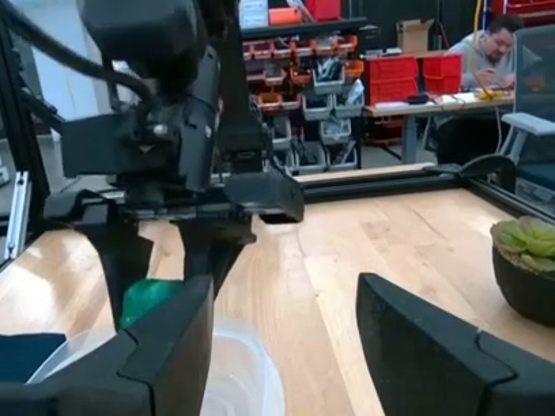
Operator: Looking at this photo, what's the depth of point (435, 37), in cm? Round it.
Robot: Roughly 385cm
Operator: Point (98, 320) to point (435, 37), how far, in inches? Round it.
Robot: Roughly 159in
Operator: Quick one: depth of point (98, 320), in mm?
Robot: Roughly 440mm
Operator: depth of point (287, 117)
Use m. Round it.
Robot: Roughly 2.35m
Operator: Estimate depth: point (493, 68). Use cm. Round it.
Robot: Roughly 248cm
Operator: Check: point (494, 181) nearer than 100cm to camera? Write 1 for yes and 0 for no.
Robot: 1
